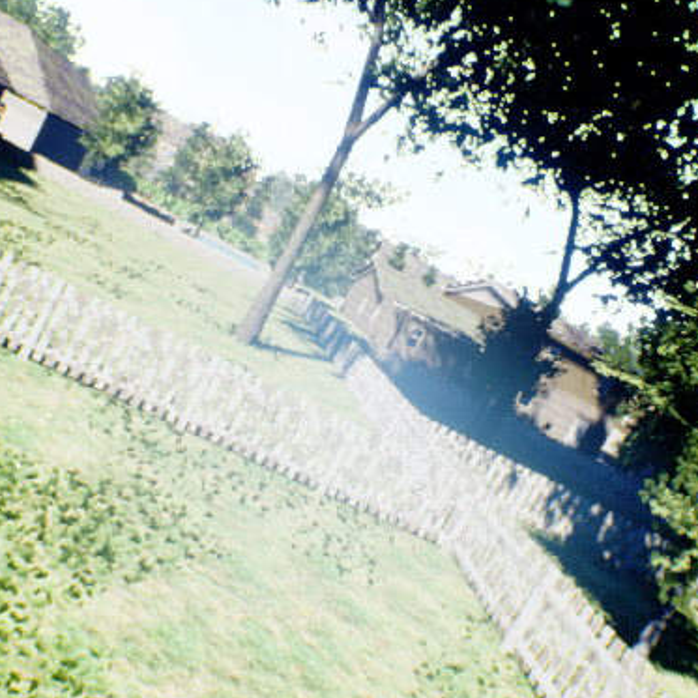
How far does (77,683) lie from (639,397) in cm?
999

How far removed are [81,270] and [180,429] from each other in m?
8.90

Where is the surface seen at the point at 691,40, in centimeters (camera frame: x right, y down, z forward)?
(697, -633, 1203)

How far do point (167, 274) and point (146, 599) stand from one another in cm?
1947

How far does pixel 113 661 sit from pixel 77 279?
40.1 feet

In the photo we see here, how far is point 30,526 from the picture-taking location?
5.45 m

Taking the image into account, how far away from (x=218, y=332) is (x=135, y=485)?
11234 millimetres

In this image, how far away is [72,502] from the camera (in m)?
6.05

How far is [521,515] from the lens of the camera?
15.3 m

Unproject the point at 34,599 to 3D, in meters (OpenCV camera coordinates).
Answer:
(-2.41, 1.90, 4.64)

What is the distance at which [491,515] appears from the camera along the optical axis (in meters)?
9.83

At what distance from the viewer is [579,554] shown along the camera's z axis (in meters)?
15.5

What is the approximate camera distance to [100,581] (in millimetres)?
5285

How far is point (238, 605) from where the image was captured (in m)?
6.03

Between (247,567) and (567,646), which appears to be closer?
(247,567)

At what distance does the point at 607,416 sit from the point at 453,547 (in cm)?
4045

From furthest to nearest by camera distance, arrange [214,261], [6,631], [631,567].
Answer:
[214,261], [631,567], [6,631]

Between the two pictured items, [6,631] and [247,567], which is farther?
[247,567]

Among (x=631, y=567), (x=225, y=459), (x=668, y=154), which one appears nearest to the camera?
(x=225, y=459)

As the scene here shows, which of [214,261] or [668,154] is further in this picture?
[214,261]

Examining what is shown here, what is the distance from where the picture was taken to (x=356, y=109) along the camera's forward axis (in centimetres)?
1825

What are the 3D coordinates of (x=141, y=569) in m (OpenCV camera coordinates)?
(-1.93, 2.02, 5.63)

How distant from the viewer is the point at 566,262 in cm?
2469
